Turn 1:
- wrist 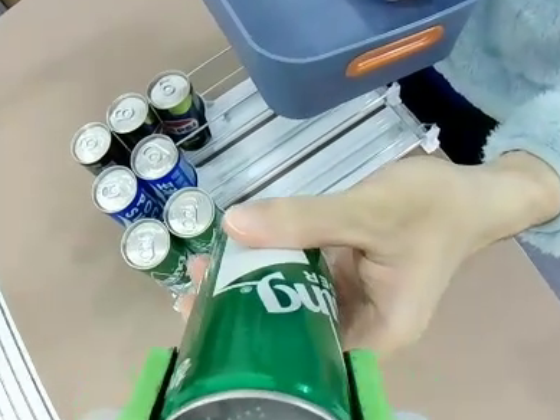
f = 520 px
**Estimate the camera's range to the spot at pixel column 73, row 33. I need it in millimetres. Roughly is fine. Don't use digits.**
Seven hundred eighty millimetres

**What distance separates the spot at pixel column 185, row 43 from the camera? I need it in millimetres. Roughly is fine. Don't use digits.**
Seven hundred thirty-eight millimetres

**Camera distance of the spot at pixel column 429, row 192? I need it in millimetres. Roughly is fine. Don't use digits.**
Two hundred thirty-four millimetres

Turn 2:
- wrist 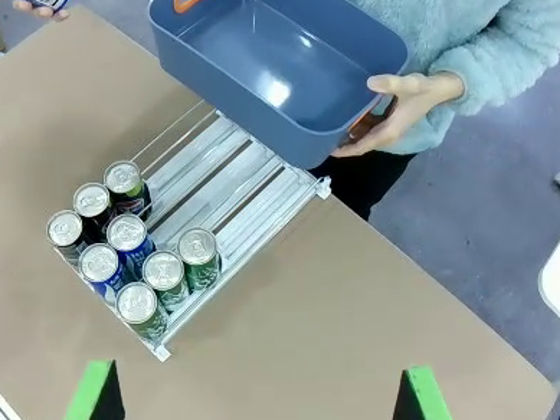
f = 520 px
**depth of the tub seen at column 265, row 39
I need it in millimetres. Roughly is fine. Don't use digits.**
Six hundred eighty-one millimetres

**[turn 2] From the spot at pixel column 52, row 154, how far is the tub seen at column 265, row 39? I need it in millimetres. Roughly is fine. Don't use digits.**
Four hundred twenty-six millimetres

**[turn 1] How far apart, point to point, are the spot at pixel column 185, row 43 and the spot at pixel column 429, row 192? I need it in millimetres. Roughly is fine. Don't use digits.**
Five hundred ninety-six millimetres

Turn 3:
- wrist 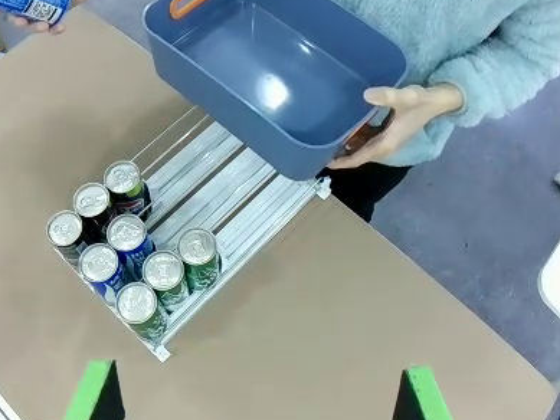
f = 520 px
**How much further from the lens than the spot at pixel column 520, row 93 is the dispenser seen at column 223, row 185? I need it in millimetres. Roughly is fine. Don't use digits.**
One hundred eighty-five millimetres

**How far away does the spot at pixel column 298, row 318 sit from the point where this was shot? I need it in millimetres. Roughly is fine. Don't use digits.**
Seven hundred fifty-three millimetres

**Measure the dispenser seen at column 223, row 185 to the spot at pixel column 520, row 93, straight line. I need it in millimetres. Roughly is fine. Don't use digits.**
Four hundred seventy-four millimetres

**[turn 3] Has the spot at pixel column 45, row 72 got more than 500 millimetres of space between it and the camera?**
Yes

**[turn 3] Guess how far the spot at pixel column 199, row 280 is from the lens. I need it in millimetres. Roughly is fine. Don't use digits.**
Six hundred ninety-two millimetres

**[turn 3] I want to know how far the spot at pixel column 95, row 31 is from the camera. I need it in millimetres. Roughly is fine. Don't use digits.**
Nine hundred sixty-one millimetres

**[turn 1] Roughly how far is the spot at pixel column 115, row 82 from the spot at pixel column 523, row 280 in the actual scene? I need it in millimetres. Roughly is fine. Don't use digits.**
Six hundred twenty-four millimetres

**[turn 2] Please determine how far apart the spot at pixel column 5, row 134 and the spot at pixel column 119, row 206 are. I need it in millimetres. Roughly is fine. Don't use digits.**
Three hundred twenty-nine millimetres

